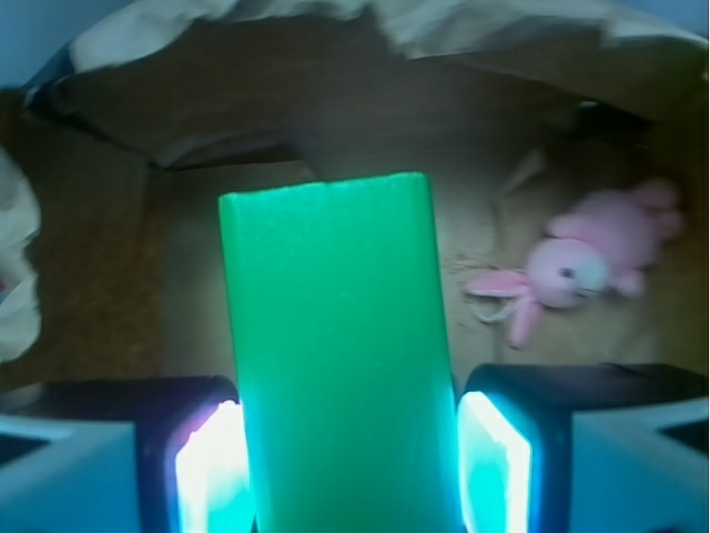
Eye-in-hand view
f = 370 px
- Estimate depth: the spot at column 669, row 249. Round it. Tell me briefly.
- It's about 15 centimetres away.
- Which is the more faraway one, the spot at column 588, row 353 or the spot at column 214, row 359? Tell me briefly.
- Probably the spot at column 214, row 359.
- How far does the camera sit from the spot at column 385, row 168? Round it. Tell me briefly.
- 21 centimetres or so.
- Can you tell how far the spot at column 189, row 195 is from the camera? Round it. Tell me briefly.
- Looks like 23 centimetres.
